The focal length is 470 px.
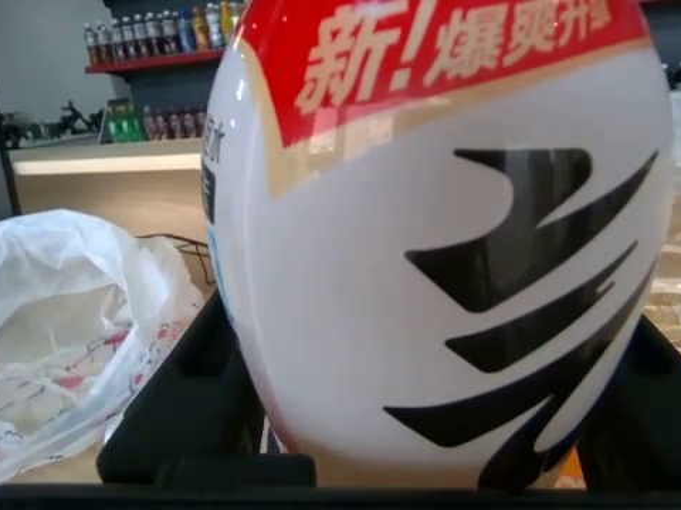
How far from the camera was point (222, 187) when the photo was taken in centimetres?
6.7

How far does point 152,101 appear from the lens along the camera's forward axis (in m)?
2.229

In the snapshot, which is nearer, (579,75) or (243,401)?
(579,75)

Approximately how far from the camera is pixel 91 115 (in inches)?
127.19

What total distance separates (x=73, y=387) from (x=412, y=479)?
47.1 centimetres

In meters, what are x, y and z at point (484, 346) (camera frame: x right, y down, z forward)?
(0.019, 0.012, 0.061)

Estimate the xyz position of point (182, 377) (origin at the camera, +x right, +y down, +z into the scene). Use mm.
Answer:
(-26, 21, 80)

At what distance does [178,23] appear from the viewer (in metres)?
2.004

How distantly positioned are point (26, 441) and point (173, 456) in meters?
0.401

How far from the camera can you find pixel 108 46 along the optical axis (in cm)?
208.6

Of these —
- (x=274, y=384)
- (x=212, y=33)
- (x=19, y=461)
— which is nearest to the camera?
(x=274, y=384)

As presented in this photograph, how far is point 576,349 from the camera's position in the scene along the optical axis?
0.209 ft

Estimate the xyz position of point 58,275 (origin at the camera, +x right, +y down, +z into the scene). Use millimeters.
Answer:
(-330, 25, 570)

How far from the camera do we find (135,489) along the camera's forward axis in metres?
0.058

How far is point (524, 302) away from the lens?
5.9cm

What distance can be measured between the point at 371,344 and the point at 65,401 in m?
0.466

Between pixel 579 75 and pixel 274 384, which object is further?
pixel 274 384

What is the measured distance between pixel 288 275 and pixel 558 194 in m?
0.035

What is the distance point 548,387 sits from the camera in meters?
0.065

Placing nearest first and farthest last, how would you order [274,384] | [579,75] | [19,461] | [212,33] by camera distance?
[579,75] → [274,384] → [19,461] → [212,33]

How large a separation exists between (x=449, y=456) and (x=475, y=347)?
0.020 metres

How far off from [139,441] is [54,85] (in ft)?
12.474
